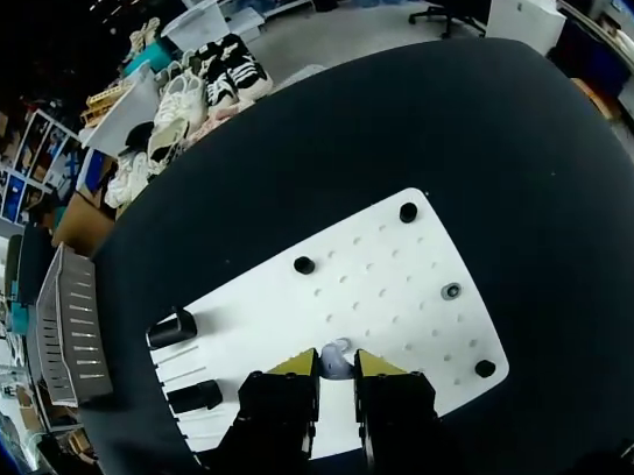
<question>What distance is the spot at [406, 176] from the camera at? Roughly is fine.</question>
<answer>18 cm.</answer>
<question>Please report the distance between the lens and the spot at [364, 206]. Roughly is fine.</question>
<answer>18 cm.</answer>
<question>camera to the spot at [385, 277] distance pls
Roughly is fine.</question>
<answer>16 cm.</answer>
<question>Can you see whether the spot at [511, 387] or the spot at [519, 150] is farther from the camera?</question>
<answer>The spot at [519, 150].</answer>
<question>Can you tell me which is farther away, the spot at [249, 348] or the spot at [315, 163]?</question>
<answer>The spot at [315, 163].</answer>
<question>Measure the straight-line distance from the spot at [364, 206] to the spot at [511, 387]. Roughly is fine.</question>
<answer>18 cm.</answer>
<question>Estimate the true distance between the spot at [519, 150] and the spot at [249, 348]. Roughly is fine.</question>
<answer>29 cm.</answer>
